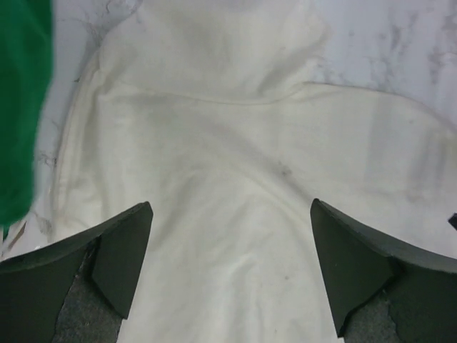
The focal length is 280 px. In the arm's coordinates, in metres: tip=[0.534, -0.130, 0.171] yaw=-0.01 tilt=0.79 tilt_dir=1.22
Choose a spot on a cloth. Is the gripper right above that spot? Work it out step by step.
Cloth: at (197, 119)
Where the gripper would land: (183, 169)
Error right in the picture ~ 0.015 m
Error up in the picture ~ 0.052 m
Picture right, in the arm's axes = (cos(yaw), sin(yaw)) = (cos(-0.01), sin(-0.01)) = (1.000, -0.010)
Picture up, in the arm's axes = (-sin(yaw), cos(yaw)) = (0.010, 1.000)
Move = error right * picture right + error up * picture up = 0.015 * (1.000, -0.010) + 0.052 * (0.010, 1.000) = (0.016, 0.052) m
Target = tip + move = (0.534, -0.130) + (0.016, 0.052) = (0.550, -0.078) m
Length of the move = sqrt(0.016**2 + 0.052**2) = 0.054 m
Lined up (within 0.02 m)? 0.054 >= 0.02, so no
